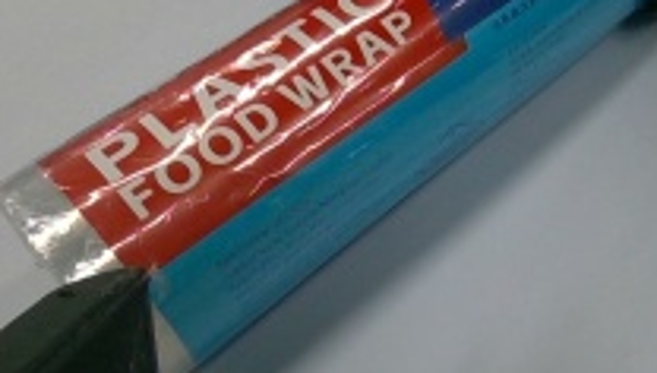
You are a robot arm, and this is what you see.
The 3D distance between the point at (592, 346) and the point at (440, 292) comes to 4.1 cm.
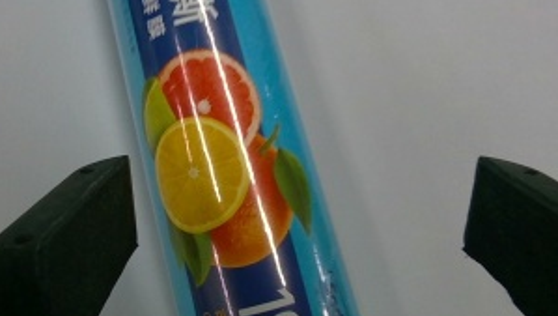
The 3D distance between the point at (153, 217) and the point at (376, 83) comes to 12.0 cm.
